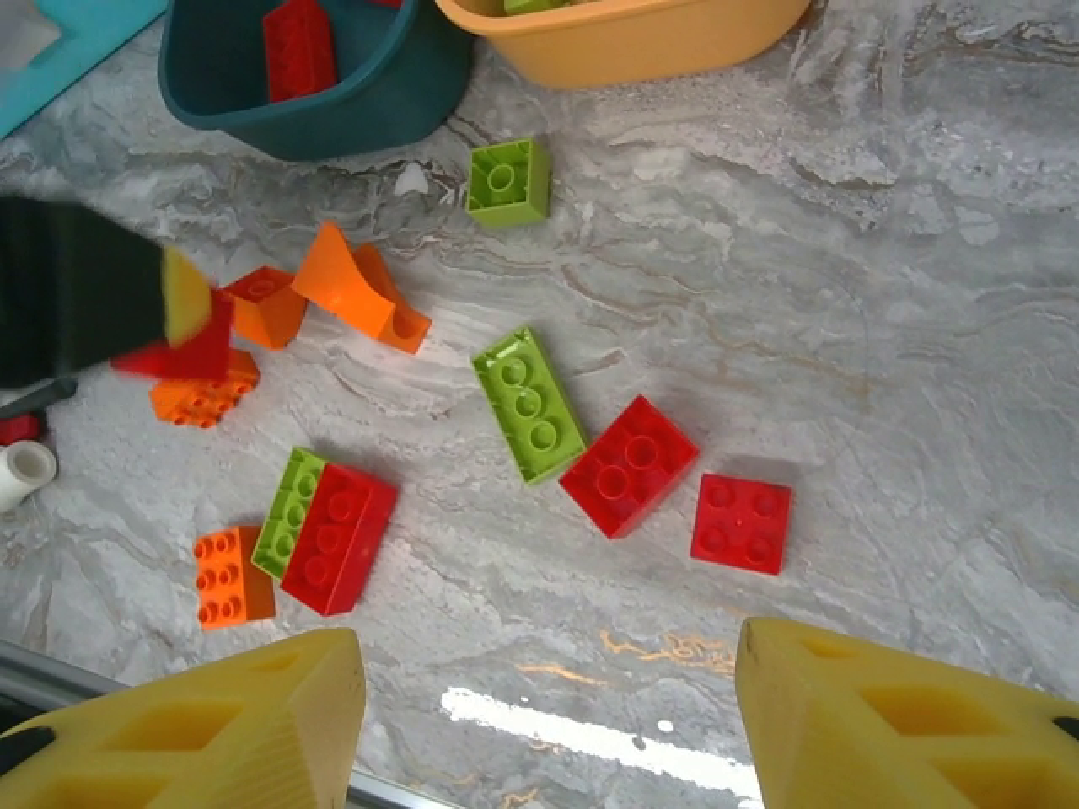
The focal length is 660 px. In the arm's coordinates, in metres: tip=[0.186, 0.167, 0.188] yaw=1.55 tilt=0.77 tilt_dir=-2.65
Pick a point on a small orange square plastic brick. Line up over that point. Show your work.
Small orange square plastic brick: at (233, 589)
Where the gripper would land: (745, 584)
Error right in the image ≈ -0.245 m
Error up in the image ≈ -0.004 m
Image right, in the arm's axes = (cos(yaw), sin(yaw)) = (cos(1.55), sin(1.55)) = (0.021, 1.000)
Image up, in the arm's axes = (-sin(yaw), cos(yaw)) = (-1.000, 0.021)
Move = error right · image right + error up · image up = -0.245 · (0.021, 1.000) + (-0.004) · (-1.000, 0.021) = (-0.001, -0.245) m
Target = tip + move = (0.186, 0.167) + (-0.001, -0.245) = (0.185, -0.078) m
Length of the move = √((-0.001)² + (-0.245)²) = 0.245 m
Lined up to begin with (within 0.02 m)? 0.245 ≥ 0.02, so no
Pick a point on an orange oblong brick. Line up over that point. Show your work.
Orange oblong brick: at (343, 278)
Where the gripper would land: (745, 584)
Error right in the image ≈ -0.168 m
Error up in the image ≈ 0.140 m
Image right, in the arm's axes = (cos(yaw), sin(yaw)) = (cos(1.55), sin(1.55)) = (0.021, 1.000)
Image up, in the arm's axes = (-sin(yaw), cos(yaw)) = (-1.000, 0.021)
Move = error right · image right + error up · image up = -0.168 · (0.021, 1.000) + 0.140 · (-1.000, 0.021) = (-0.144, -0.165) m
Target = tip + move = (0.186, 0.167) + (-0.144, -0.165) = (0.042, 0.002) m
Length of the move = √((-0.144)² + (-0.165)²) = 0.219 m
Lined up to begin with (within 0.02 m)? 0.219 ≥ 0.02, so no
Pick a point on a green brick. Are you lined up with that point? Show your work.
Green brick: at (523, 388)
Where the gripper would land: (745, 584)
Error right in the image ≈ -0.085 m
Error up in the image ≈ 0.081 m
Image right, in the arm's axes = (cos(yaw), sin(yaw)) = (cos(1.55), sin(1.55)) = (0.021, 1.000)
Image up, in the arm's axes = (-sin(yaw), cos(yaw)) = (-1.000, 0.021)
Move = error right · image right + error up · image up = -0.085 · (0.021, 1.000) + 0.081 · (-1.000, 0.021) = (-0.083, -0.083) m
Target = tip + move = (0.186, 0.167) + (-0.083, -0.083) = (0.103, 0.084) m
Length of the move = √((-0.083)² + (-0.083)²) = 0.117 m
Lined up (within 0.02 m)? 0.117 ≥ 0.02, so no
